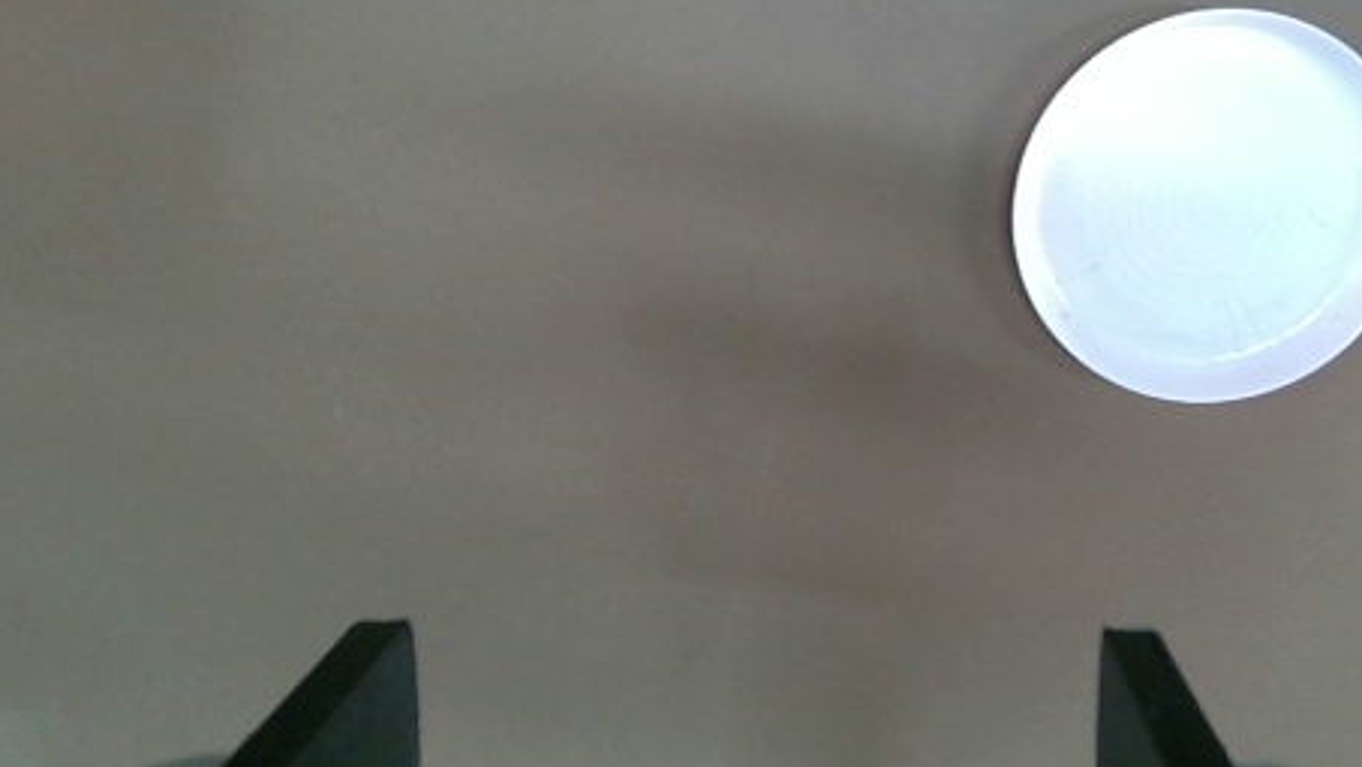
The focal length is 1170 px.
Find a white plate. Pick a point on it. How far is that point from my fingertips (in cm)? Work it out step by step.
Where the fingertips would meet: at (769, 657), depth: about 16.4 cm
White plate: at (1216, 197), depth: about 54.3 cm
Ahead = object depth - fingertip depth = 54.3 - 16.4 = 37.9 cm
Right of the fingertips: about 18.3 cm
Down from the fingertips: about -7.7 cm
Distance = sqrt(ahead^2 + right^2 + down^2) = sqrt(37.9^2 + 18.3^2 + (-7.7)^2) = 42.8 cm
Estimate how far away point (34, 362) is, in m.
0.575
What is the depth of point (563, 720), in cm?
62.3
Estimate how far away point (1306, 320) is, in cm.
55.5
